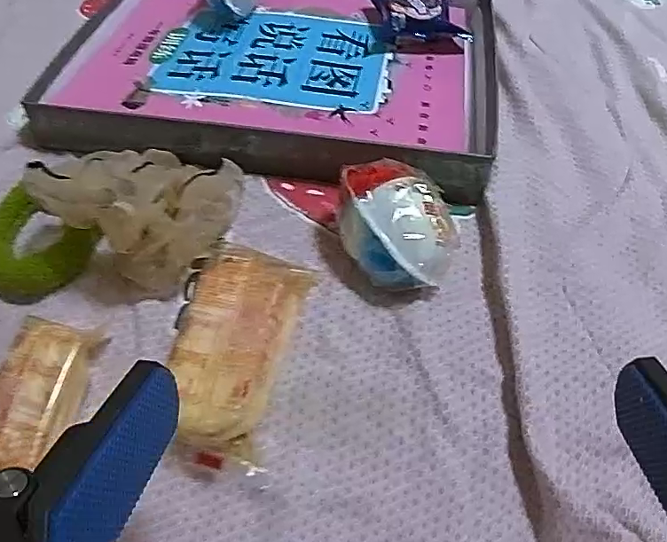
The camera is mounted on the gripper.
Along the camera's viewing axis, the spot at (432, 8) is 37.3 cm out.
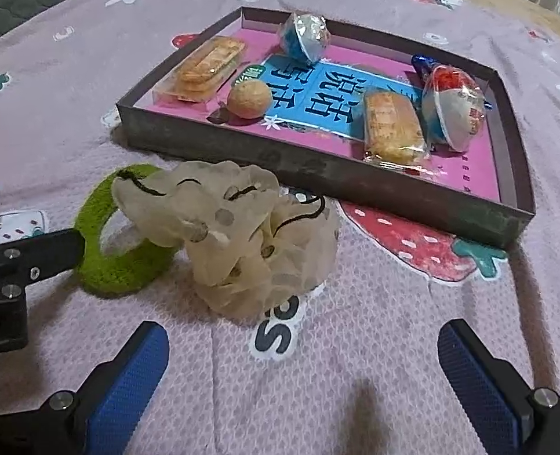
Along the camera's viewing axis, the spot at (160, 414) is 13.0 cm out.
